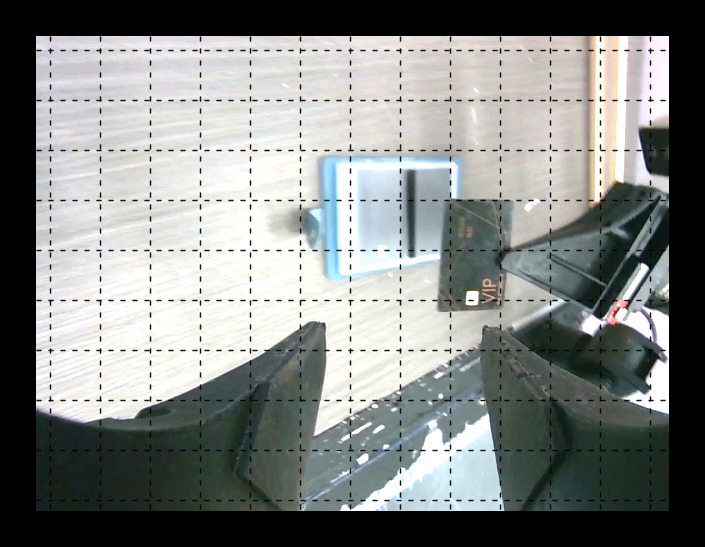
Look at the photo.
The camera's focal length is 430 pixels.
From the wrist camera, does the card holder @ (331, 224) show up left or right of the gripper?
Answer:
left
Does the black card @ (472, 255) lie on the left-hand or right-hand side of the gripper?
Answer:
right
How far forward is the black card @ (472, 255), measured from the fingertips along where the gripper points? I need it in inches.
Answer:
5.0
